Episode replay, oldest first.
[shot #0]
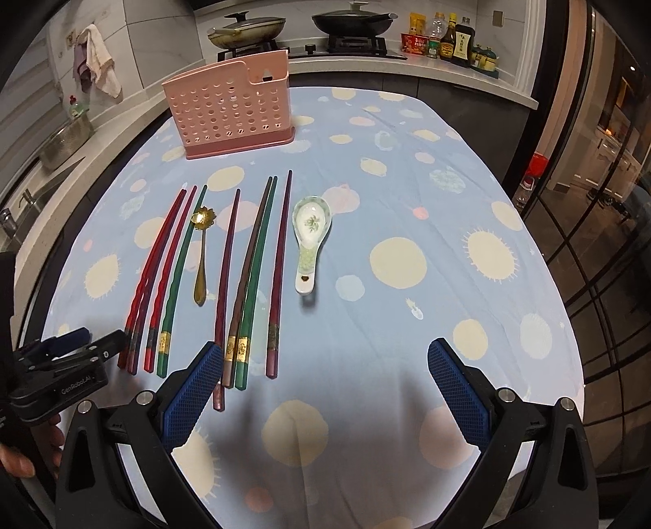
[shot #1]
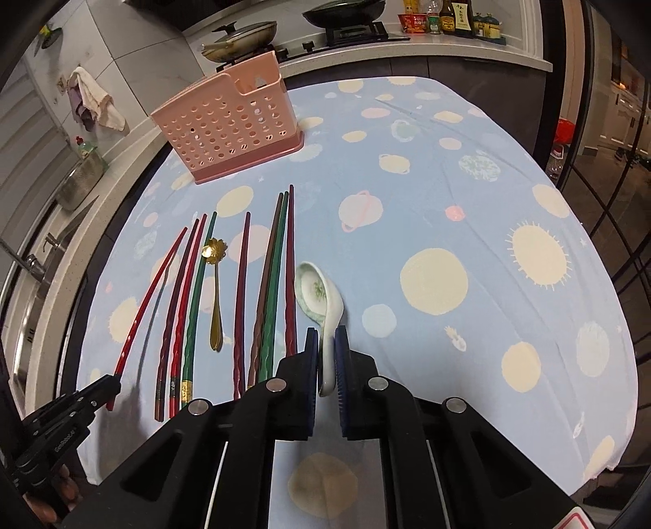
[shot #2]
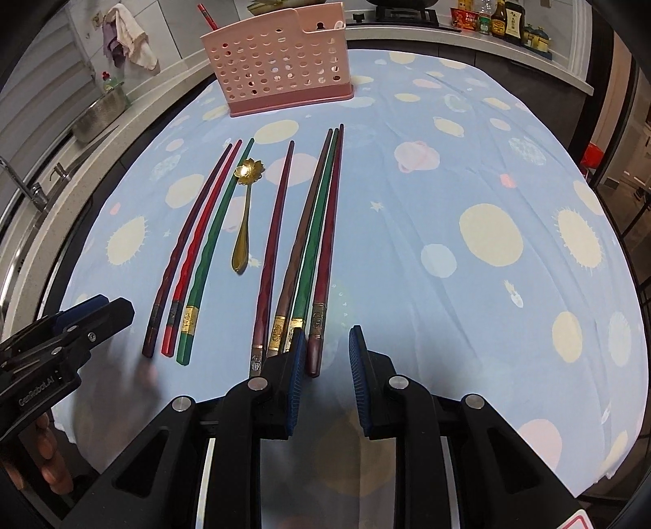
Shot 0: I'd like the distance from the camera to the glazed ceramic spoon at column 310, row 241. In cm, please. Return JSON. {"result_cm": 22.5}
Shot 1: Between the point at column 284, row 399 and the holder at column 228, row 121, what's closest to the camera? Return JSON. {"result": "point at column 284, row 399"}
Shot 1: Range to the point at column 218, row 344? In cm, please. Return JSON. {"result_cm": 18.6}
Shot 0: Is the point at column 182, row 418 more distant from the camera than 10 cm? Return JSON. {"result": false}
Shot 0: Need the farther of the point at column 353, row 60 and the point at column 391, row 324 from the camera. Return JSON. {"result": "point at column 353, row 60"}
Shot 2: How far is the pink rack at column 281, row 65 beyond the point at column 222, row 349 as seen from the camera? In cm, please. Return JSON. {"result_cm": 9.5}
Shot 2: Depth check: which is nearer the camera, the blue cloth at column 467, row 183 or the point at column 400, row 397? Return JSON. {"result": "point at column 400, row 397"}
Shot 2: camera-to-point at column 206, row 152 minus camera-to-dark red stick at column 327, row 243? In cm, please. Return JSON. {"result_cm": 9.5}
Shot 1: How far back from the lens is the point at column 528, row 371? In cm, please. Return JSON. {"result_cm": 11.9}
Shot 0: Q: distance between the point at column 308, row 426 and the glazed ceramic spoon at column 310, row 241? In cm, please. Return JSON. {"result_cm": 15.3}
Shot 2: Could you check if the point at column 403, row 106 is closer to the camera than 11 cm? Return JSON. {"result": false}
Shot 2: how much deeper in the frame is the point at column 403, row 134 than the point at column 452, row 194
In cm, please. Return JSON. {"result_cm": 4.5}
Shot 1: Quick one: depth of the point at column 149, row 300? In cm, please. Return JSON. {"result_cm": 23.7}
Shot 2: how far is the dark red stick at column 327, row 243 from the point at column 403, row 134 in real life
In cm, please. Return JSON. {"result_cm": 14.9}
